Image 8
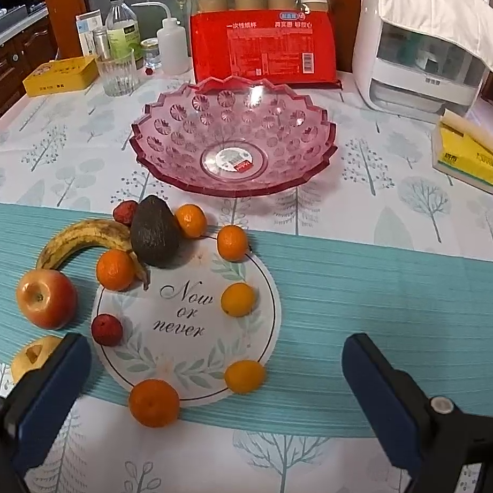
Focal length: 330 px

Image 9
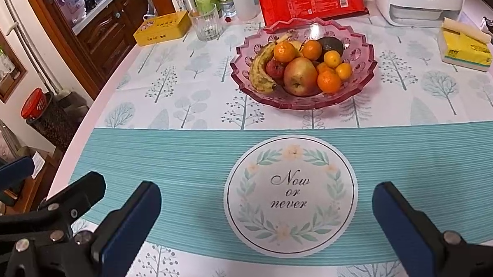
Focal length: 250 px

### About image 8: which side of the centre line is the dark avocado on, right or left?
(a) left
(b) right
(a) left

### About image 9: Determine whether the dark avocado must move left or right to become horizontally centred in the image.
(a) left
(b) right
(a) left

